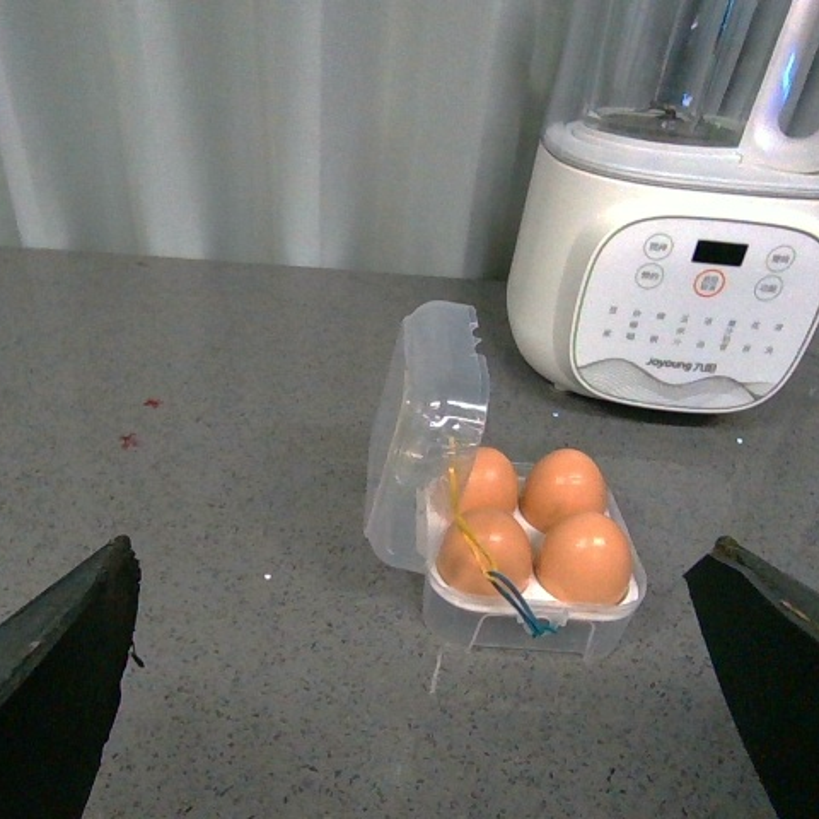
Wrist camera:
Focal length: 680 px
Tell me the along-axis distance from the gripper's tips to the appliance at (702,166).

14.5 inches

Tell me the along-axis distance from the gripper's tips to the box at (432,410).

5.6 inches

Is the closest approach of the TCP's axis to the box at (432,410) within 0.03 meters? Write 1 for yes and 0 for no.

0

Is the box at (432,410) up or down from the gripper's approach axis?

down

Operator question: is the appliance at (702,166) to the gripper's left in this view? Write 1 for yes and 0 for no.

0

